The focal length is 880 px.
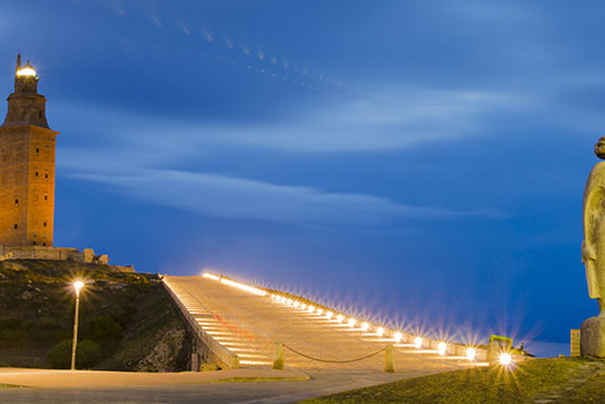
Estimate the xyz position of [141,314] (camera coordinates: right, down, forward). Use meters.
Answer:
(-12.32, 8.58, 67.77)

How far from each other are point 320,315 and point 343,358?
20373mm

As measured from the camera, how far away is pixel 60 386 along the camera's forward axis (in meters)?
21.5

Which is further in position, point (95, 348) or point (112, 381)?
point (95, 348)

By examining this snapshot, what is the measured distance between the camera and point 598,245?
17154 millimetres

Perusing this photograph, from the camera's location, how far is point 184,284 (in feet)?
255

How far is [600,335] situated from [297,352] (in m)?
16.4

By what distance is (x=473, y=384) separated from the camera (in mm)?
16113

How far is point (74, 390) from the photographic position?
20.1m

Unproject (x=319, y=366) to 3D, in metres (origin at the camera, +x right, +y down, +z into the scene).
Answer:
(0.56, 5.31, 28.56)

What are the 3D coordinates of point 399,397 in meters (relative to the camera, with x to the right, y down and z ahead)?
(1.74, 3.50, 15.80)

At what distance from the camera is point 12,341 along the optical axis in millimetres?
60559

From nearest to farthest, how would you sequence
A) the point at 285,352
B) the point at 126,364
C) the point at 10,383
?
the point at 10,383 < the point at 285,352 < the point at 126,364

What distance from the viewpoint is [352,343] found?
37201 millimetres

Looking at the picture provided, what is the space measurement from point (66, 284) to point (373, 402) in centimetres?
6805

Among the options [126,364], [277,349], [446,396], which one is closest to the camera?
[446,396]

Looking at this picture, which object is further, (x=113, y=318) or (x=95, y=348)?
(x=113, y=318)

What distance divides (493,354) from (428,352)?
20.5ft

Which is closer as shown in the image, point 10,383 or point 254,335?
point 10,383

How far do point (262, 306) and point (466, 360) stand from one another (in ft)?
85.4

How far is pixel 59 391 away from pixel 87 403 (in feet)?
9.75

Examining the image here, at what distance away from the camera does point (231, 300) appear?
59935mm

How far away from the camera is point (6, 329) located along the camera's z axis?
62.4m
